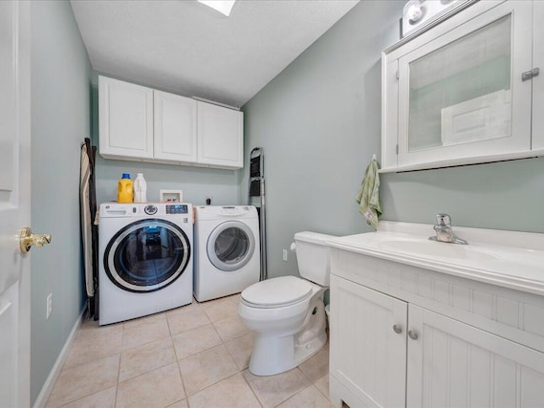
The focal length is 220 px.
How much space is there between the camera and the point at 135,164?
2.56 meters

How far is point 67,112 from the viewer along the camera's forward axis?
1.55 m

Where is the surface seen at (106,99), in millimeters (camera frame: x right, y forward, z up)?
(-1514, 2114, 961)

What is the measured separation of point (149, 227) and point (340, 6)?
88.7 inches

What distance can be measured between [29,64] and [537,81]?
172 cm

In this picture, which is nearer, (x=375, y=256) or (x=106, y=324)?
(x=375, y=256)

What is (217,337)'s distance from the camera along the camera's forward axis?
5.46 ft

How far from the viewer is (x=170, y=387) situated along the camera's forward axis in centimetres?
125

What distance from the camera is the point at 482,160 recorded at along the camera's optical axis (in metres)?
0.93

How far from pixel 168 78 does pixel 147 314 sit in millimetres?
2357

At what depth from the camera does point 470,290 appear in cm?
65

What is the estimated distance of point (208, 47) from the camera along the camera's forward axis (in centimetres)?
193

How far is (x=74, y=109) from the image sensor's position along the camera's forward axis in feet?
5.59

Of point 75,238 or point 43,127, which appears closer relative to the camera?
point 43,127

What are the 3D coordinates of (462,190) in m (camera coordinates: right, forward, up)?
(0.91, 1.01, 0.06)

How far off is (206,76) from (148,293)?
2.21 m

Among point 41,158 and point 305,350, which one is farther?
point 305,350

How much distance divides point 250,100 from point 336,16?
147 centimetres

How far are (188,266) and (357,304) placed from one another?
166 centimetres

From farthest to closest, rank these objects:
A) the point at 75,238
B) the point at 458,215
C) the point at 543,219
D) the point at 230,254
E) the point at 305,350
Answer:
the point at 230,254, the point at 75,238, the point at 305,350, the point at 458,215, the point at 543,219

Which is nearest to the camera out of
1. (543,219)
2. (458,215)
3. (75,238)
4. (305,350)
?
(543,219)

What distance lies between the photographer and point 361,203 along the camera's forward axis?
4.39 feet

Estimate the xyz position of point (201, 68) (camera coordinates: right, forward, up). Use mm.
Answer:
(-693, 2236, 1348)
